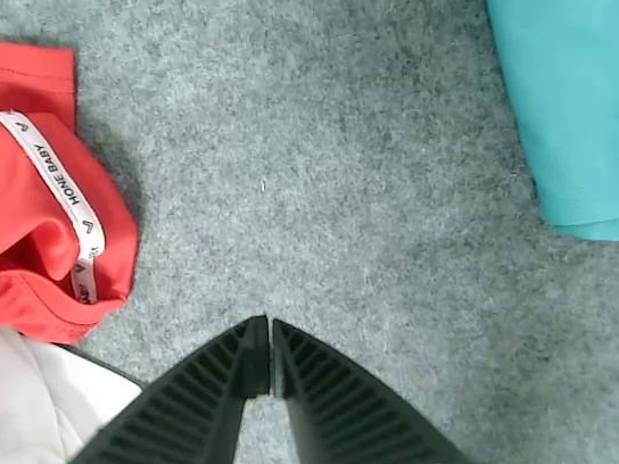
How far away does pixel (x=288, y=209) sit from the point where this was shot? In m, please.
Close to 0.229 metres.
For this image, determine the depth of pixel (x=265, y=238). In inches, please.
I'd estimate 9.1 inches.
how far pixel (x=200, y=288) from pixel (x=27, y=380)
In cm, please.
Just about 8.9 centimetres.
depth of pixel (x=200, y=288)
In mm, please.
237 millimetres from the camera.
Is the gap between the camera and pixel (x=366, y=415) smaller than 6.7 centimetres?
no
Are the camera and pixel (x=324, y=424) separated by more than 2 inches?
yes
